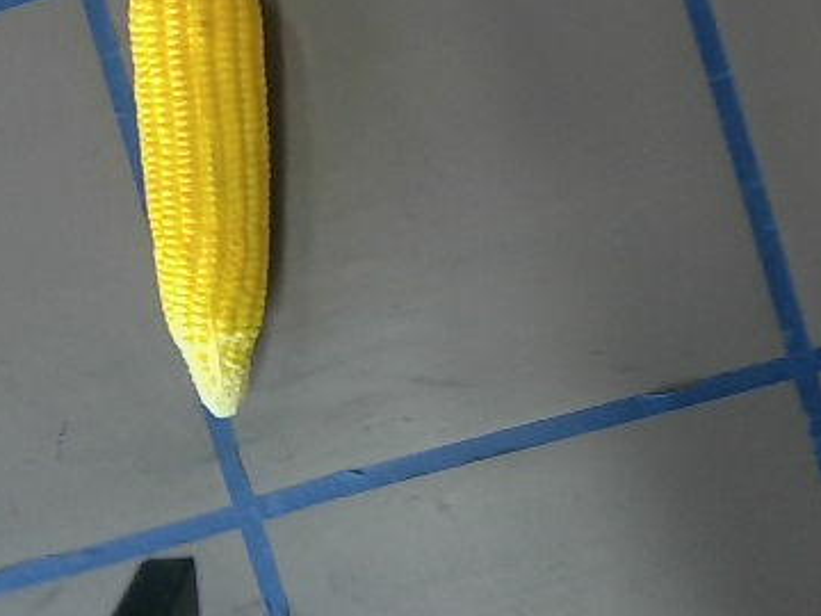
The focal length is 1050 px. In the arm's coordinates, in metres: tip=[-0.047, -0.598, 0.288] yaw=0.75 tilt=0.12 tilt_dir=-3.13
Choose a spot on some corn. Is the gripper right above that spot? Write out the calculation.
Corn: pixel (192, 1)
Where the gripper would land: (523, 323)
Error right in the image ≈ -0.123 m
Error up in the image ≈ 0.128 m
Image right, in the arm's axes = (cos(yaw), sin(yaw)) = (cos(0.75), sin(0.75)) = (0.732, 0.682)
Image up, in the arm's axes = (-sin(yaw), cos(yaw)) = (-0.682, 0.732)
Move = error right × image right + error up × image up = -0.123 × (0.732, 0.682) + 0.128 × (-0.682, 0.732) = (-0.177, 0.010) m
Target = tip + move = (-0.047, -0.598) + (-0.177, 0.010) = (-0.224, -0.588) m
Length of the move = √((-0.177)² + 0.010²) = 0.177 m
Lined up (within 0.02 m)? 0.177 ≥ 0.02, so no
